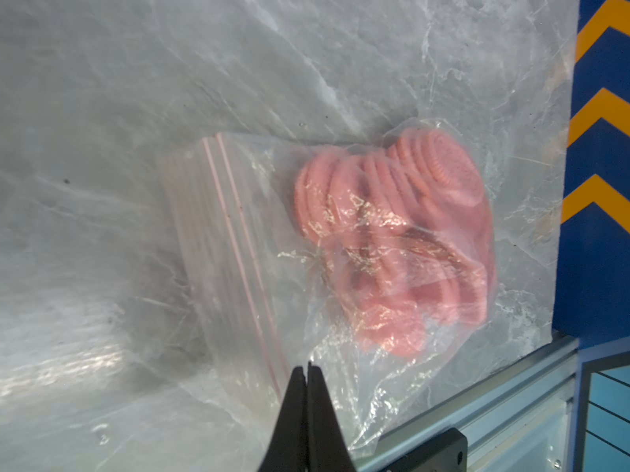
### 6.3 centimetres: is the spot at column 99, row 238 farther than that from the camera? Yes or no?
Yes.

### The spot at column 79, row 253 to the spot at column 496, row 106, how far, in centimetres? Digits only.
27.0

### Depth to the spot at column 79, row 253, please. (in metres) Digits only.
0.099

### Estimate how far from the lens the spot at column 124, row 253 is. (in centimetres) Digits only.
10.6

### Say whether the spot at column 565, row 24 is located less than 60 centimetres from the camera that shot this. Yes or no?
Yes.

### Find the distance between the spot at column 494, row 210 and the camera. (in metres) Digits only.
0.217

